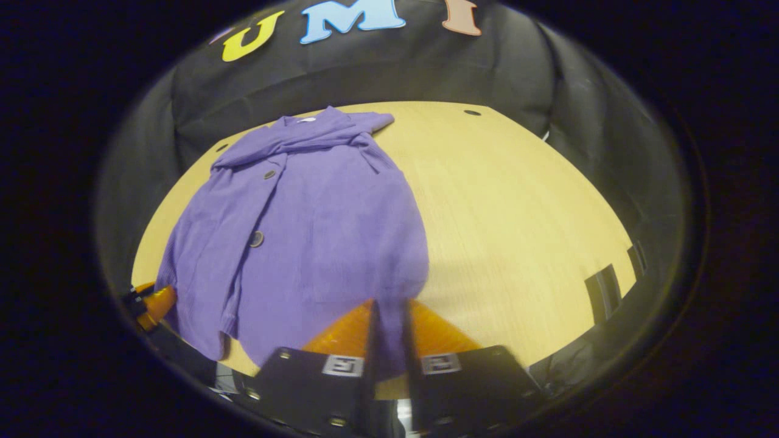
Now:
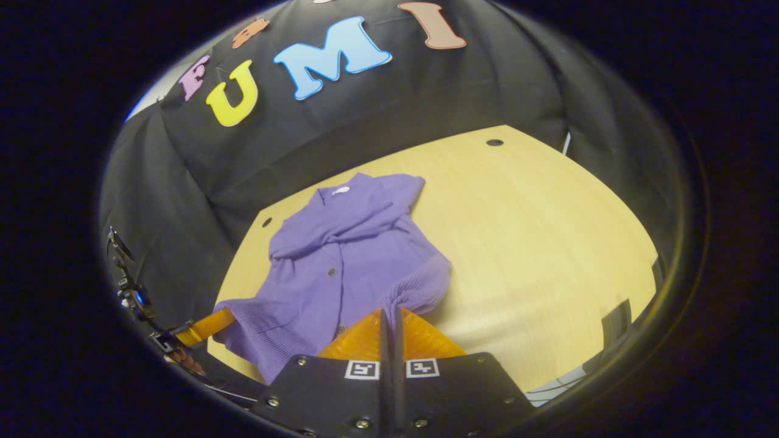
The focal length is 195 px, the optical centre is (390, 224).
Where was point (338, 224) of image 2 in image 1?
[293, 136]
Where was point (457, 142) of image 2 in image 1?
[436, 106]
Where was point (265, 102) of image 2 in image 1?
[272, 43]
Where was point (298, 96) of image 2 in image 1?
[303, 40]
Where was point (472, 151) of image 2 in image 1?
[450, 114]
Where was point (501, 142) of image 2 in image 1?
[480, 114]
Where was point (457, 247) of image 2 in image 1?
[415, 167]
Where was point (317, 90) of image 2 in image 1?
[323, 38]
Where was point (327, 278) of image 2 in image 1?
[261, 181]
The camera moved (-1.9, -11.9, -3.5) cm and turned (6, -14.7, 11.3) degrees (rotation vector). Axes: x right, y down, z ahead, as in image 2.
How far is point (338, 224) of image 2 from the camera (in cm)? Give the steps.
Same point in image 1: (293, 136)
Lens distortion: too large to triangulate
Depth by eye ≈ 39.0 cm
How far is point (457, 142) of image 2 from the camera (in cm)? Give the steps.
Same point in image 1: (436, 106)
Lens distortion: too large to triangulate
Depth by eye ≈ 56.1 cm
